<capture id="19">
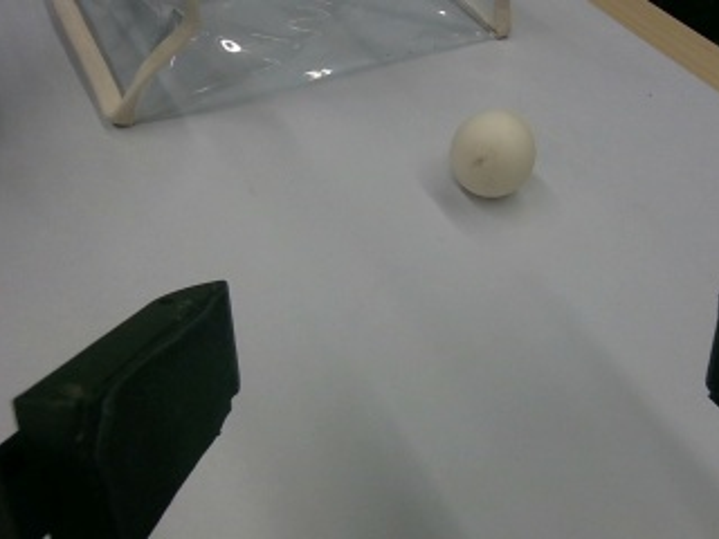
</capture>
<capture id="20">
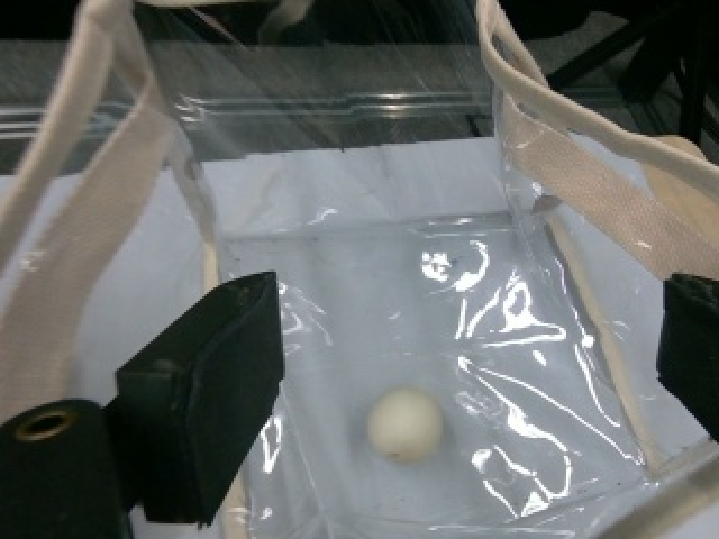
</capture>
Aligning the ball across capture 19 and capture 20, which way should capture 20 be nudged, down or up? up
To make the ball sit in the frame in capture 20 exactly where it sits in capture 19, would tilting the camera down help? yes
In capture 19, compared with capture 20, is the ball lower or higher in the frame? higher
